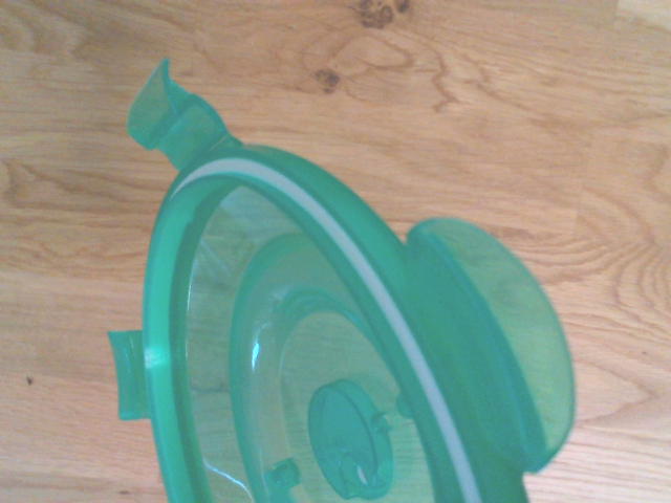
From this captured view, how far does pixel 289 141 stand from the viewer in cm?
31.8

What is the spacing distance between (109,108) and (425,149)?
0.157 m

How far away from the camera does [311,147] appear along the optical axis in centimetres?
31.9

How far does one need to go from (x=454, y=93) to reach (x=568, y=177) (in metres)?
0.072

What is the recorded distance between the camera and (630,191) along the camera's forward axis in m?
0.326

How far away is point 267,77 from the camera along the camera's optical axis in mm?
314

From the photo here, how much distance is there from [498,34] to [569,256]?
0.118 m

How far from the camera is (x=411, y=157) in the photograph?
0.323 metres

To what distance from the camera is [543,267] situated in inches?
13.22

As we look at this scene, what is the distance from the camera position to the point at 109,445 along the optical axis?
1.104ft

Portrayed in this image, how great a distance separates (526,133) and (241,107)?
0.142 m

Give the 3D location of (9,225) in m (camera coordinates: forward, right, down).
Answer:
(0.319, -0.163, -0.010)

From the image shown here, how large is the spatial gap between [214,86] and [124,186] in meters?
0.067

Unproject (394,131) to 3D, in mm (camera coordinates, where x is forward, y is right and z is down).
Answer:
(321, 29, -58)

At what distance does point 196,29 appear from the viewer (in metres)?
0.311

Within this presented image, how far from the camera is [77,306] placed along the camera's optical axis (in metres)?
0.324

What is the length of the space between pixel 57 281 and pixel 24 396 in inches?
2.49

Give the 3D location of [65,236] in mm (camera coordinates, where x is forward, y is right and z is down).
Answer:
(320, -136, -5)
